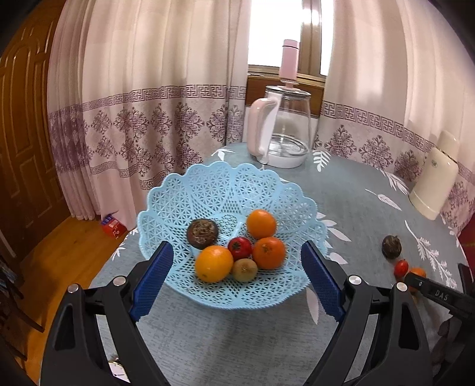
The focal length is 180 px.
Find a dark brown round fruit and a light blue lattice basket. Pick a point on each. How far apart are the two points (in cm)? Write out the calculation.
Dark brown round fruit: at (202, 232), depth ≈ 21.0 cm
Light blue lattice basket: at (218, 192), depth ≈ 28.2 cm
Difference across the image ≈ 5.0 cm
Depth difference = 28.2 - 21.0 = 7.2 cm
Total distance = √(difference across the image² + depth difference²) = √(5.0² + 7.2²) = 8.8 cm
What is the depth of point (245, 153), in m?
0.47
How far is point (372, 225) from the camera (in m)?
0.27
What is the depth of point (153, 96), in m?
0.61
